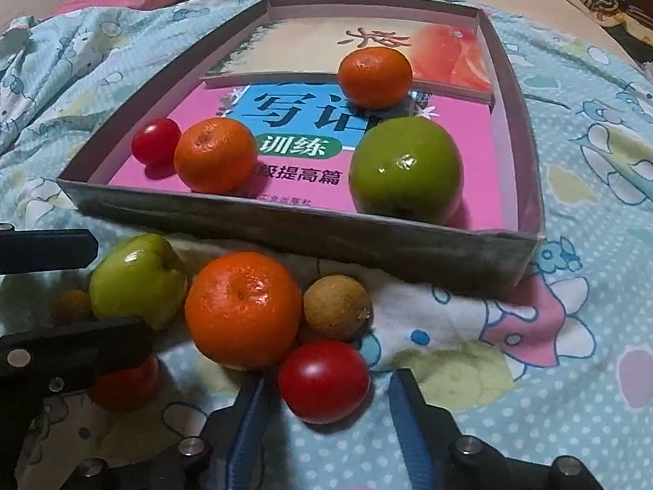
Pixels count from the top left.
Find the true width of the glossy red tomato at 324,381.
Around 3.0 cm
The glossy red tomato at 324,381 and the cardboard tray at 313,232: distance?
Around 4.9 cm
